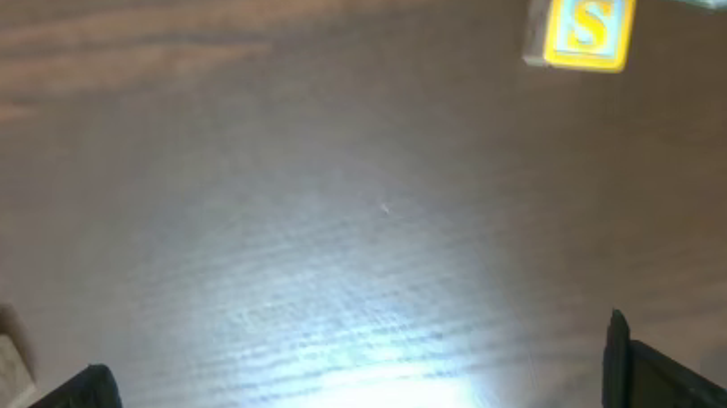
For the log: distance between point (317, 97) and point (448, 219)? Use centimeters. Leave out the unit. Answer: 7.9
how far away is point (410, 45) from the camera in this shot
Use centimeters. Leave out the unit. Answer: 24.3
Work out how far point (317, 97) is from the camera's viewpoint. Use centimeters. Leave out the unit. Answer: 24.8
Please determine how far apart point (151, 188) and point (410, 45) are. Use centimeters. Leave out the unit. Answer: 12.9
